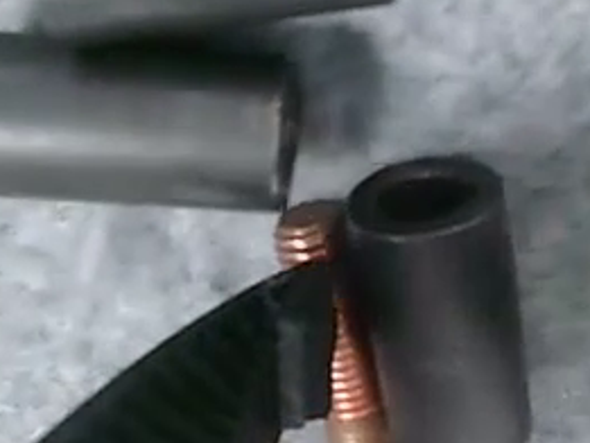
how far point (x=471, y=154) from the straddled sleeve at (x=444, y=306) 2.0 cm
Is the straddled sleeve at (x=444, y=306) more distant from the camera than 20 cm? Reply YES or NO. NO
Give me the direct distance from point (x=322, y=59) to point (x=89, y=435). 4.6 cm
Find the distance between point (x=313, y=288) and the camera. 11.5 cm
